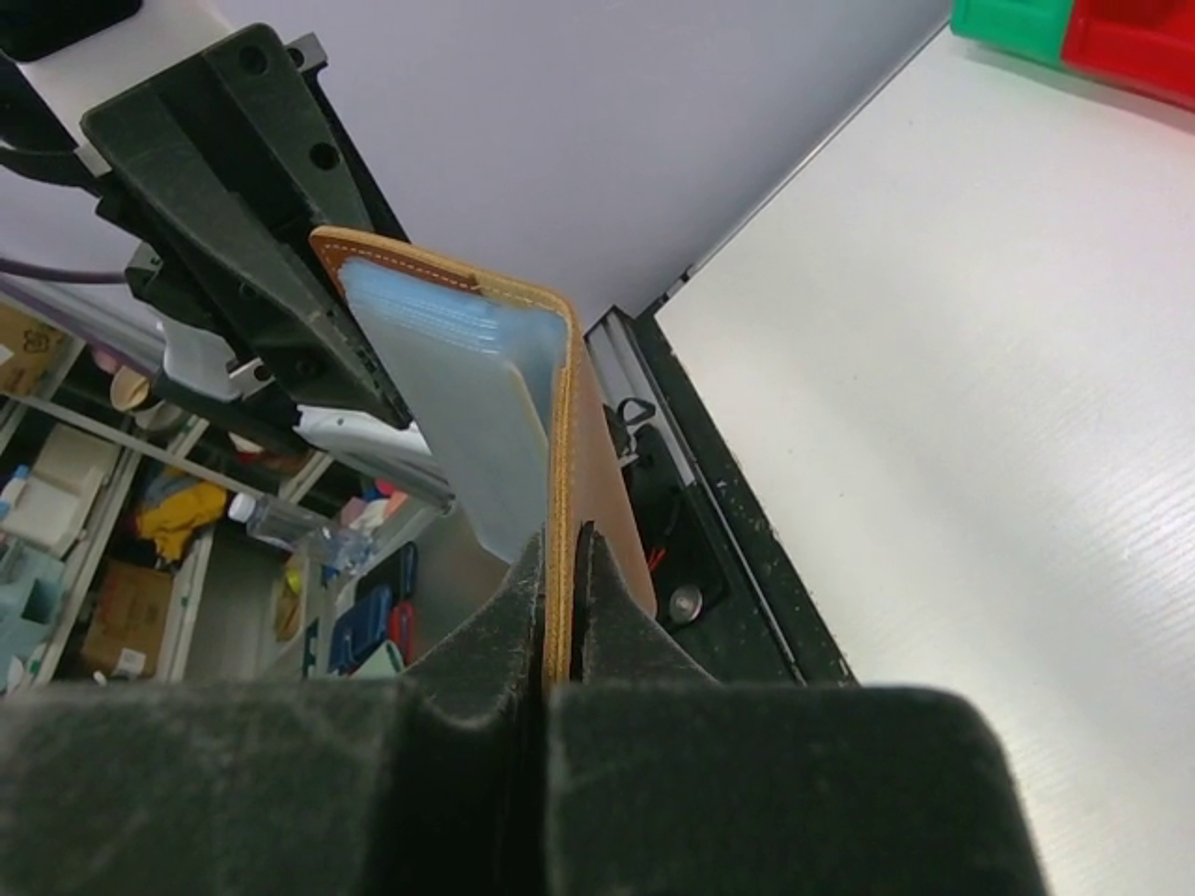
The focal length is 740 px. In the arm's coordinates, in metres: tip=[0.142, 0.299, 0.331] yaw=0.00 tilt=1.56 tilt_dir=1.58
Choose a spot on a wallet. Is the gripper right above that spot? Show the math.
Wallet: at (488, 344)
Spot straight below the gripper: (1073, 814)
Offset right in the image: about 0.009 m (measured parallel to the ground, though from here the point appears left of the landing spot)
Offset up in the image: about 0.028 m
Image right, in the arm's axes = (cos(yaw), sin(yaw)) = (cos(0.00), sin(0.00)) = (1.000, 0.000)
Image up, in the arm's axes = (-sin(yaw), cos(yaw)) = (0.000, 1.000)
Move = offset right * image right + offset up * image up = 0.009 * (1.000, 0.000) + 0.028 * (0.000, 1.000) = (0.009, 0.028) m
New position = tip + move = (0.142, 0.299) + (0.009, 0.028) = (0.151, 0.327) m
Distance to move = sqrt(0.009^2 + 0.028^2) = 0.029 m
Lined up (within 0.02 m)? 0.029 >= 0.02, so no
